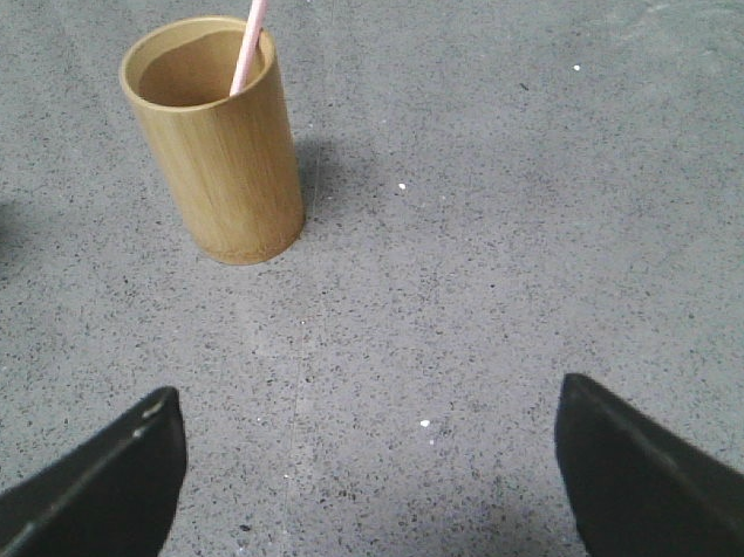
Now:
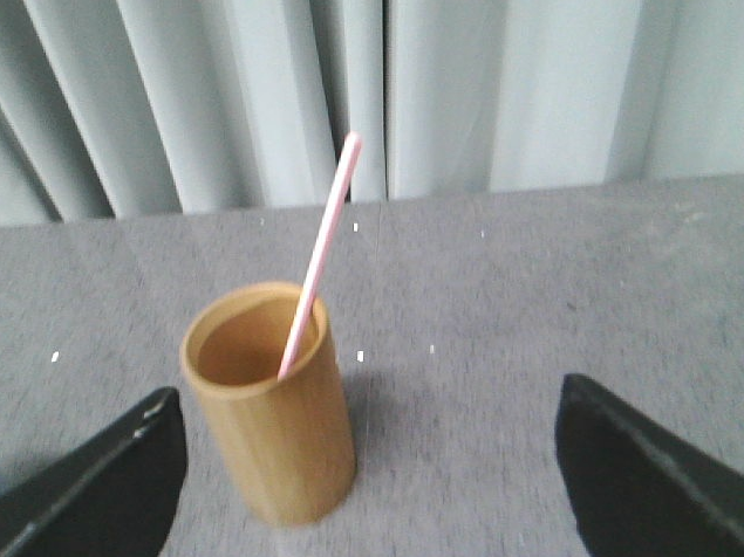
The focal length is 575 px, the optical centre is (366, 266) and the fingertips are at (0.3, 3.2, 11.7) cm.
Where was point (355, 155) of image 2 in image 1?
out of view
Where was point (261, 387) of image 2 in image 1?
[206, 107]
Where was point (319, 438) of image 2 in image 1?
[267, 173]
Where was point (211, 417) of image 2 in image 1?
[155, 136]
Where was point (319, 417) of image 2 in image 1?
[267, 151]
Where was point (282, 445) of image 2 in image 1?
[231, 174]
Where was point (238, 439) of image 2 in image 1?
[185, 164]
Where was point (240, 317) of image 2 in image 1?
[182, 50]
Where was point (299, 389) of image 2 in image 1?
[245, 118]
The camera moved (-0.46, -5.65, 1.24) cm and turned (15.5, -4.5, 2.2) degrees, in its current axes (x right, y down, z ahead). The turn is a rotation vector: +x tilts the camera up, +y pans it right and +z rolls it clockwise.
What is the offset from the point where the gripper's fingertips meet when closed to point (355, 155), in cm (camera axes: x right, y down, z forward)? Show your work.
In image 1: out of view, so can't triangulate
Depth ~ 30.4 cm
Right of the camera = (x - centre x) * depth / focal length = (355 - 366) * 30.4 / 575 = -0.6 cm
Down from the camera = (y - centre y) * depth / focal length = (155 - 266) * 30.4 / 575 = -5.9 cm
Offset = (right, down, depth) - fingertips = (-0.6, -5.9, 30.4) - (0.3, 3.2, 11.7) = (-0.9, -9.1, 18.7) cm
Would closing now pinch that exact spot? no
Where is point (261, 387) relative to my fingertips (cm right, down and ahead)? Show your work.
In image 1: (206, 107)
Lens distortion: small
Corrected for the turn = (206, 107) rotated by (-15.5, 4.5, -2.2) degrees = (256, 273)
Disparity in y = 273 - 387 = -114 px
Pixels from centre = 273 - 266 = 7 px
Depth = (focal length * move down - pixels from centre * move ahead) / disparity = (575 * (-5.65) - 7 * 1.24) / (-114) = (-3248.75 - 8.68) / (-114) = -3257.43 / (-114) = 28.6 cm
Right of the camera = (x - centre x) * depth / focal length = (261 - 366) * 28.6 / 575 = -5.2 cm
Down from the camera = (y - centre y) * depth / focal length = (387 - 266) * 28.6 / 575 = 6.0 cm
Offset = (right, down, depth) - fingertips = (-5.2, 6.0, 28.6) - (0.3, 3.2, 11.7) = (-5.5, 2.8, 16.9) cm
Would closing now pinch that exact spot? no
